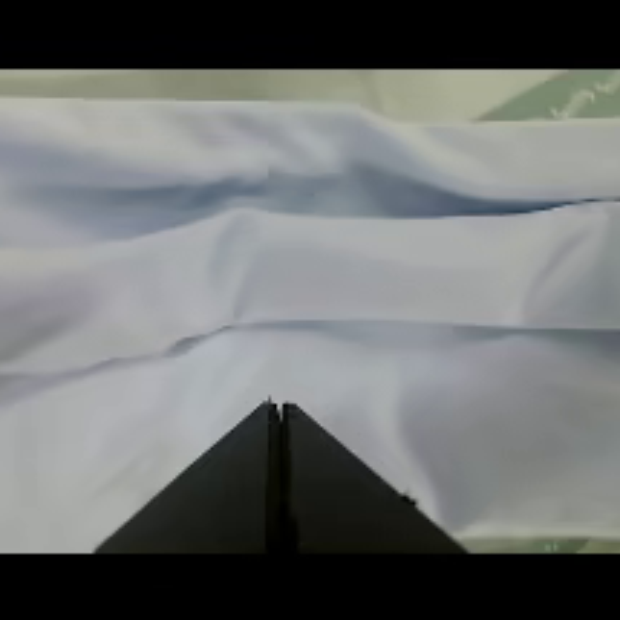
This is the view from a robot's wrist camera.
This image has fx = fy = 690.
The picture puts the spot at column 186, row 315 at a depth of 25 cm.
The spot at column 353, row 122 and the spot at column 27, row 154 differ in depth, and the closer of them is the spot at column 27, row 154.
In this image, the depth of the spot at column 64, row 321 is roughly 23 cm.
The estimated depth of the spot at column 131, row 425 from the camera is 25 cm.
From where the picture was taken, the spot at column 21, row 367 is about 22 cm away.
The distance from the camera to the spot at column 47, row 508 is 23 cm.
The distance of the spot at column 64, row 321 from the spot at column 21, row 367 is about 2 cm.
